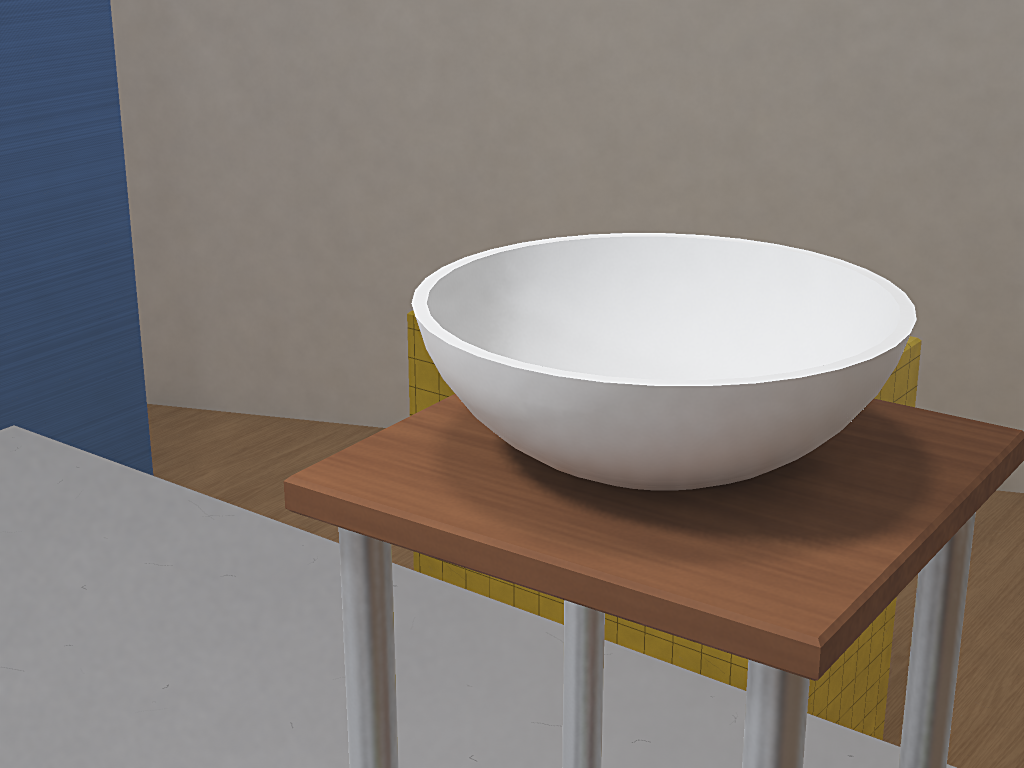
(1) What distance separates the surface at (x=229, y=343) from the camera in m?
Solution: 3.45
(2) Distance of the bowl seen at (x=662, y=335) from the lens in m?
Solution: 0.35
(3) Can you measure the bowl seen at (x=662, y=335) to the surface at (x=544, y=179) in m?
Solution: 2.80
